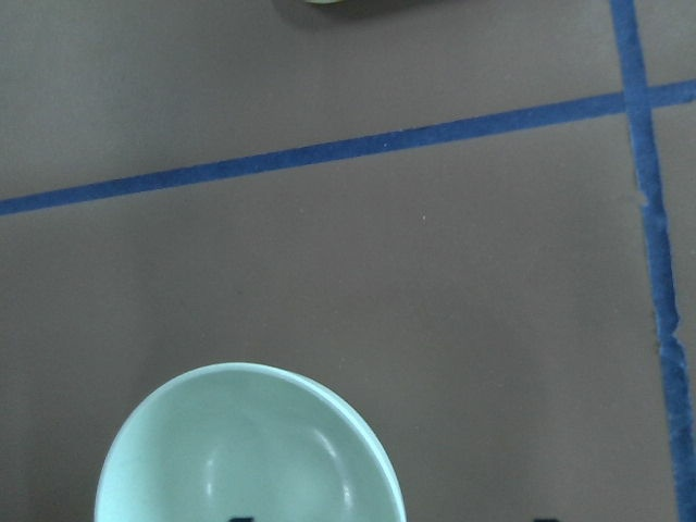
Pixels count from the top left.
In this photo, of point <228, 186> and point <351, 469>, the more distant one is point <228, 186>.
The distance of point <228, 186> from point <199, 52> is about 8.5 cm.
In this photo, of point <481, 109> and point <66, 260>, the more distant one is point <66, 260>.
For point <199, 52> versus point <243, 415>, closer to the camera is point <243, 415>.
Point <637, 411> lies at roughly 22.1 cm from the camera.
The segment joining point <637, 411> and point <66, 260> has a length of 32.5 cm.
